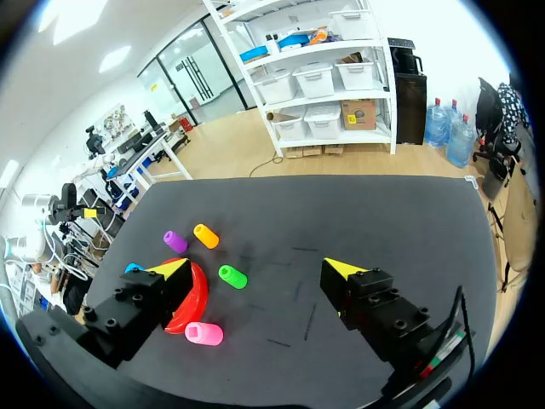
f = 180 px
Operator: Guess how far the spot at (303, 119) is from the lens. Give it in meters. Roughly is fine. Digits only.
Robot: 1.41
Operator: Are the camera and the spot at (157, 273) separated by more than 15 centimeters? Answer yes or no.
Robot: No.
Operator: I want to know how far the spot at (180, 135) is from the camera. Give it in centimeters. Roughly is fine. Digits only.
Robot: 356
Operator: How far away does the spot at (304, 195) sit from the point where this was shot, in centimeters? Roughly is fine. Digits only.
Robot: 37
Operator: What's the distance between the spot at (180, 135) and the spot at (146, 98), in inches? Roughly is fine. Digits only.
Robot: 61
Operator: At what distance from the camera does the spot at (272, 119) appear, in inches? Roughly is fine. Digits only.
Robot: 58
